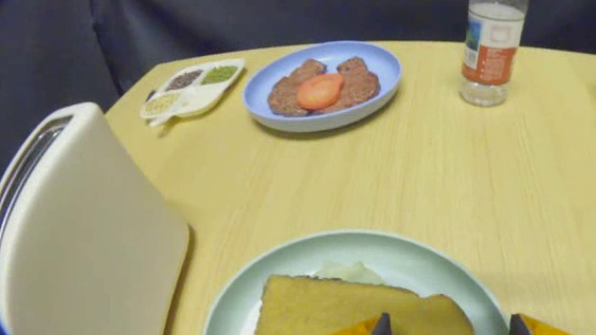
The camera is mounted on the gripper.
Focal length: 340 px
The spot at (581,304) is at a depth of 6.1 in.
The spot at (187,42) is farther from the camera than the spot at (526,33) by 9.3 in.
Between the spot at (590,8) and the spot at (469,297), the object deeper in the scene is the spot at (590,8).
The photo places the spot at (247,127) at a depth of 17.2 in.
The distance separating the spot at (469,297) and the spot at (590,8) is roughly 27.8 in.
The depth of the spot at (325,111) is 15.6 in.
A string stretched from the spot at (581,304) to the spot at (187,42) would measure 35.7 in.
